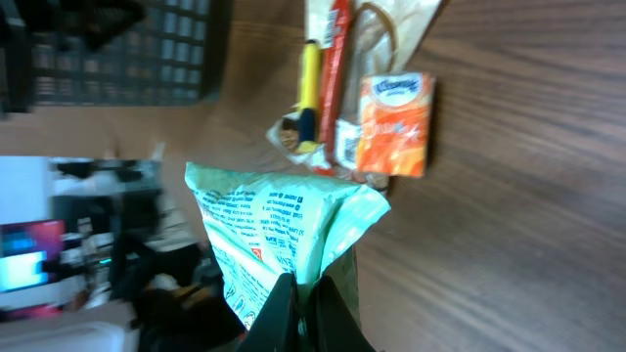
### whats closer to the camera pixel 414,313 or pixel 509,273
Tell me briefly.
Pixel 509,273, I think.

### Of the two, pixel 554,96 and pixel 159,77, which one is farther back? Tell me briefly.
The farther one is pixel 159,77.

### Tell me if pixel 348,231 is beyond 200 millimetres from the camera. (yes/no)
No

